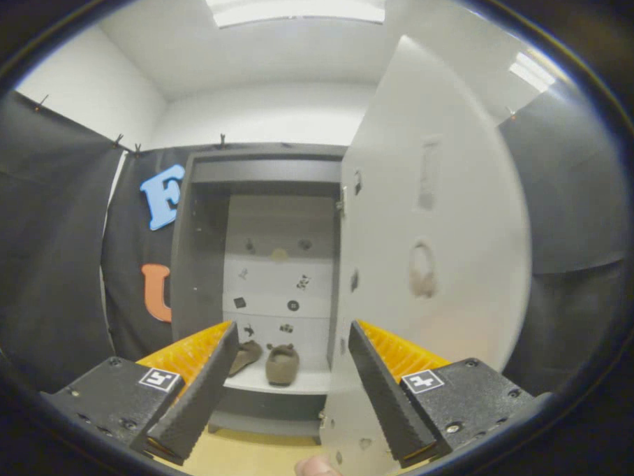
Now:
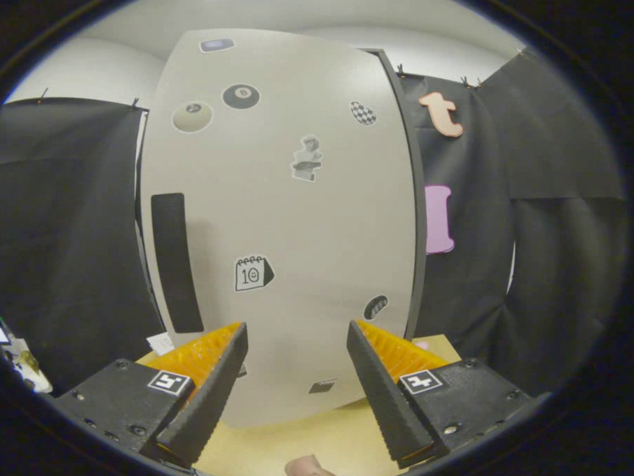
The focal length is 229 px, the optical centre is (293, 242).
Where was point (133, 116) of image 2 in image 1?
[114, 154]
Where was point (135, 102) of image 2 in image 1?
[119, 139]
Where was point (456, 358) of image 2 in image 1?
hidden
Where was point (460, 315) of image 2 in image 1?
hidden
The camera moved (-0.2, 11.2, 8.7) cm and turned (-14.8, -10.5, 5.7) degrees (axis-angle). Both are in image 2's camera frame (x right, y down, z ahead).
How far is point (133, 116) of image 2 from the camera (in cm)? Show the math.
Same point in image 1: (114, 154)
Lens distortion: too large to triangulate
Depth ≈ 86.2 cm
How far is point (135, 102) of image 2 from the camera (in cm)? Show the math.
Same point in image 1: (119, 139)
Lens distortion: too large to triangulate
Depth ≈ 84.2 cm
